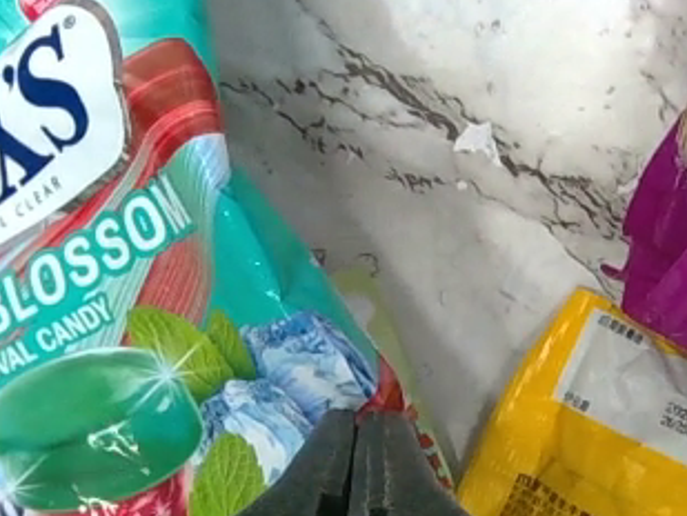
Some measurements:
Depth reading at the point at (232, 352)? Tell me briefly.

About 0.158 m from the camera.

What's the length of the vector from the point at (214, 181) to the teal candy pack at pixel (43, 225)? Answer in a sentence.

That's roughly 0.043 m.

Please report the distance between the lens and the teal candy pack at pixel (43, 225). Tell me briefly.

Close to 0.172 m.

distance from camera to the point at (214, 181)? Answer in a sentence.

It's 0.149 m away.

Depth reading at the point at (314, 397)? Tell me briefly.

Depth: 0.152 m.

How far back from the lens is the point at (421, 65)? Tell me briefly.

Looks like 0.189 m.

